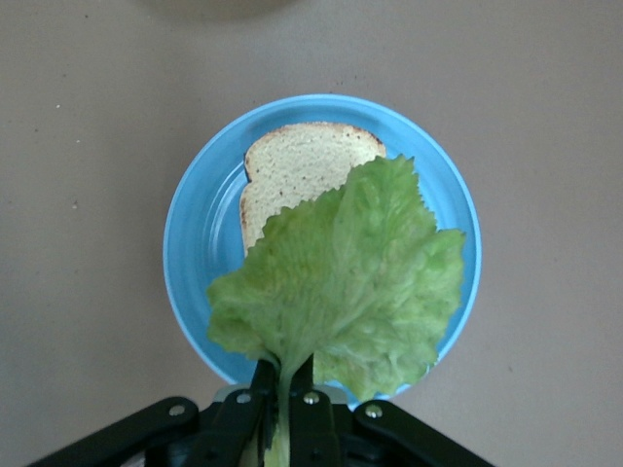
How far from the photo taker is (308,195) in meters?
0.226

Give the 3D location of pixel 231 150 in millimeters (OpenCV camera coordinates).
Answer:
(-52, -54, 238)

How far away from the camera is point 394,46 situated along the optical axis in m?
0.268

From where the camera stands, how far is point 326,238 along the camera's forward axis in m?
0.154

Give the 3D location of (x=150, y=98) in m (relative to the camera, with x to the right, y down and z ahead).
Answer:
(-0.116, -0.097, 0.265)

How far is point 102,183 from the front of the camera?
0.262 meters

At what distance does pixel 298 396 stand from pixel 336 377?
36 mm

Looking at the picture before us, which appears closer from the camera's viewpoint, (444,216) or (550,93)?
(444,216)

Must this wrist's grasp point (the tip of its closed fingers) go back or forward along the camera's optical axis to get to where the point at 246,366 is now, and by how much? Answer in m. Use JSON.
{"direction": "forward", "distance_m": 0.073}

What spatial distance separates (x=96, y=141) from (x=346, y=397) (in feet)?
0.808

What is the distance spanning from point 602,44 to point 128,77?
342 millimetres

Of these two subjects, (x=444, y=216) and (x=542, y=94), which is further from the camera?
(x=542, y=94)

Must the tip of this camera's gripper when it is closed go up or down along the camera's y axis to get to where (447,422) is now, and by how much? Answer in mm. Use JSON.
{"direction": "down", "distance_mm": 70}

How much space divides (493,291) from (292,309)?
6.96 inches

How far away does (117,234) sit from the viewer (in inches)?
10.26

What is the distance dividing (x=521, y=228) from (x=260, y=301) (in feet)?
0.675

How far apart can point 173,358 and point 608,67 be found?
37.3cm

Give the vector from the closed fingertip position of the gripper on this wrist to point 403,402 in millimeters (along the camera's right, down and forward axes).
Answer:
(72, 55, 94)

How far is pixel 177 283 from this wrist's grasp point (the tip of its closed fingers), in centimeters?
10.7

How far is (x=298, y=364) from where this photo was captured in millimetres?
139

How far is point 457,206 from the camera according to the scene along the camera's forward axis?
0.240 meters

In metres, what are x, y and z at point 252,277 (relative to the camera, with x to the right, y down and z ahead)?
(-0.025, 0.017, 0.153)

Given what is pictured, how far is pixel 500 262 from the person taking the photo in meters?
0.263

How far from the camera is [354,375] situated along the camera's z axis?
151mm
